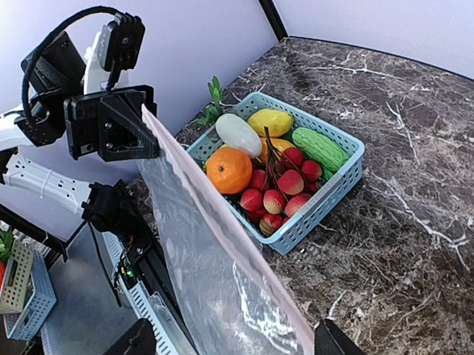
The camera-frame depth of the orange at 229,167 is 16 inches.
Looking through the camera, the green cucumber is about 17 inches away.
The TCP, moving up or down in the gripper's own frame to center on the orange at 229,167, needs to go 2 inches down.
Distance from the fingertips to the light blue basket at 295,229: 12 inches.
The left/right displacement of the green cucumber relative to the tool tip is 5 inches right.
